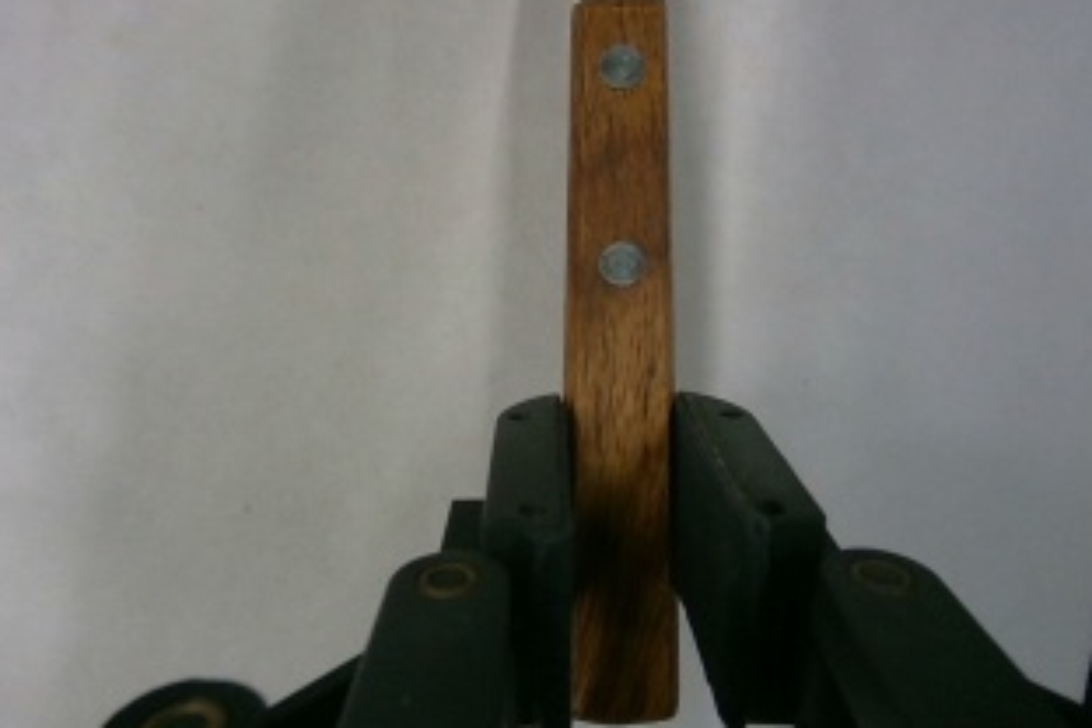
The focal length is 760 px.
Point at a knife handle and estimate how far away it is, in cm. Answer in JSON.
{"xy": [621, 341], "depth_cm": 8.9}
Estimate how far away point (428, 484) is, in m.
0.132
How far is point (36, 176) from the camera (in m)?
0.143
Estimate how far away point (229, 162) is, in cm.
13.8
